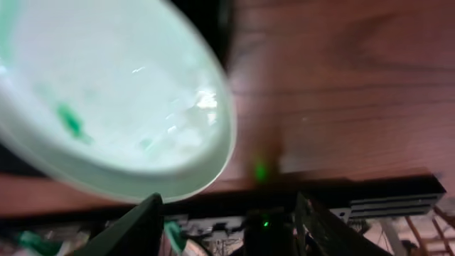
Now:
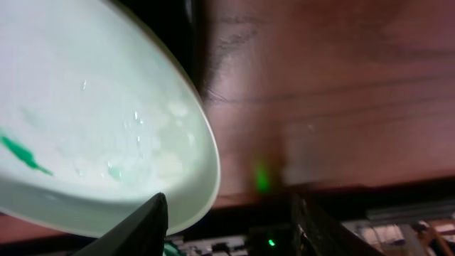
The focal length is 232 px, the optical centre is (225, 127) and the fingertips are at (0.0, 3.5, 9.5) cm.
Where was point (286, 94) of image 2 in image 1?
[286, 91]
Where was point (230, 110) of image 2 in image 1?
[240, 101]
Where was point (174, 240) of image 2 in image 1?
[179, 219]
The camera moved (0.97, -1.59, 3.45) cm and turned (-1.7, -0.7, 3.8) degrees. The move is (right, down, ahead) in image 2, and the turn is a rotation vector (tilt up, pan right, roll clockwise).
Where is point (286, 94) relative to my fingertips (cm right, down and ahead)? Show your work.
Same point in image 1: (286, 91)
Lens distortion: small
With the camera's turn undone = (286, 91) rotated by (1.7, 0.7, -3.8) degrees = (287, 80)
Parallax in y = 80 - 94 = -14 px
Pixels from centre = 80 - 127 = -47 px
Depth = (focal length * move down - pixels from centre * move ahead) / parallax = (232 * (-1.59) - (-47) * 3.45) / (-14) = (-368.88 - (-162.15)) / (-14) = -206.73 / (-14) = 14.8 cm
Right of the camera = (x - centre x) * depth / focal length = (286 - 225) * 14.8 / 232 = 3.9 cm
Down from the camera = (y - centre y) * depth / focal length = (94 - 127) * 14.8 / 232 = -2.1 cm
Offset = (right, down, depth) - fingertips = (3.9, -2.1, 14.8) - (0.0, 3.5, 9.5) = (3.9, -5.6, 5.3) cm
Would closing now pinch that exact spot? no
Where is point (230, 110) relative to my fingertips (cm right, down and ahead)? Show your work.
Same point in image 1: (240, 101)
Lens distortion: small
With the camera's turn undone = (240, 101) rotated by (1.7, 0.7, -3.8) degrees = (241, 93)
Parallax in y = 93 - 110 = -17 px
Pixels from centre = 93 - 127 = -34 px
Depth = (focal length * move down - pixels from centre * move ahead) / parallax = (232 * (-1.59) - (-34) * 3.45) / (-17) = (-368.88 - (-117.3)) / (-17) = -251.58 / (-17) = 14.8 cm
Right of the camera = (x - centre x) * depth / focal length = (230 - 225) * 14.8 / 232 = 0.3 cm
Down from the camera = (y - centre y) * depth / focal length = (110 - 127) * 14.8 / 232 = -1.1 cm
Offset = (right, down, depth) - fingertips = (0.3, -1.1, 14.8) - (0.0, 3.5, 9.5) = (0.3, -4.6, 5.3) cm
Would closing now pinch that exact spot? no
